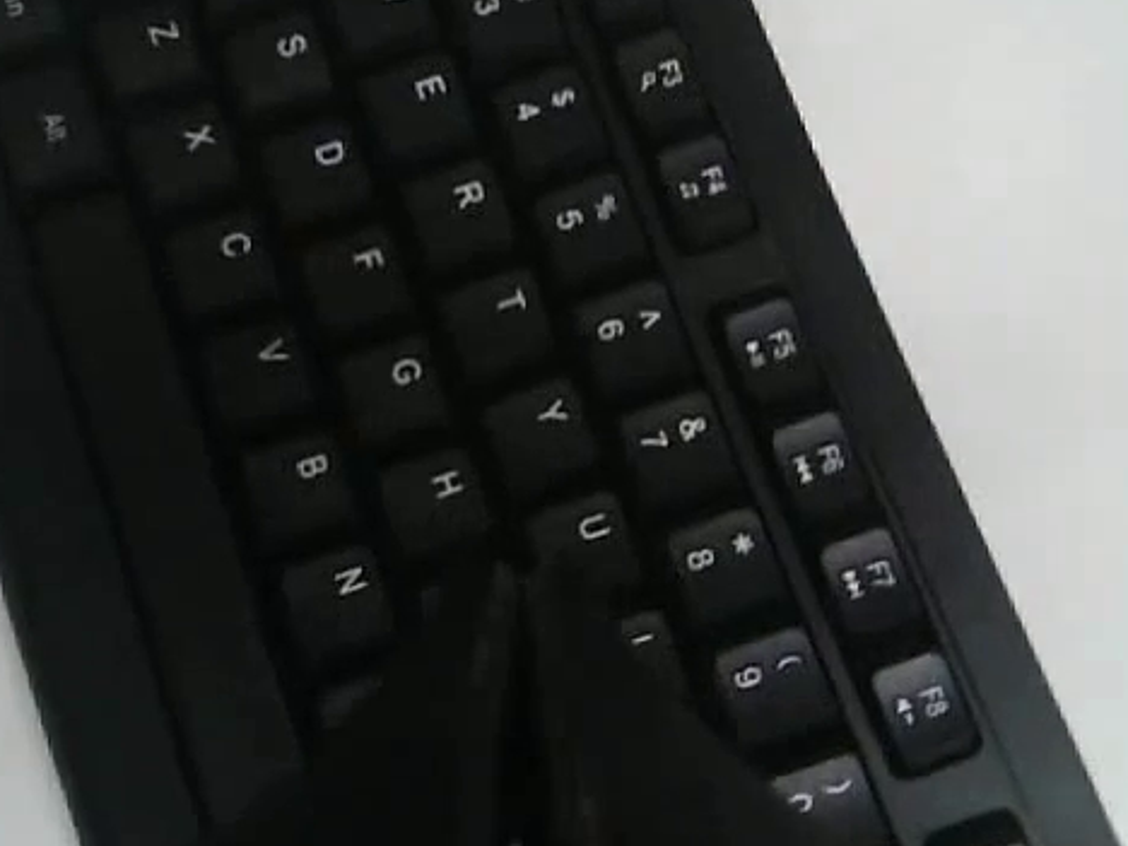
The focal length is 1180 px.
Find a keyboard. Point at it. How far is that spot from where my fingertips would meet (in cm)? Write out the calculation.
Where the fingertips would meet: at (519, 713), depth ≈ 12.0 cm
Keyboard: at (374, 222), depth ≈ 18.6 cm
Ahead = object depth − fingertip depth = 18.6 − 12.0 = 6.6 cm
Right of the fingertips ≈ -2.2 cm
Down from the fingertips ≈ -5.8 cm
Distance = √(ahead² + right² + down²) = √(6.6² + (-2.2)² + (-5.8)²) = 9.1 cm
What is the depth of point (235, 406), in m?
0.18
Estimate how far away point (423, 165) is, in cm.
18.7
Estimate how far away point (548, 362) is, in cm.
18.1
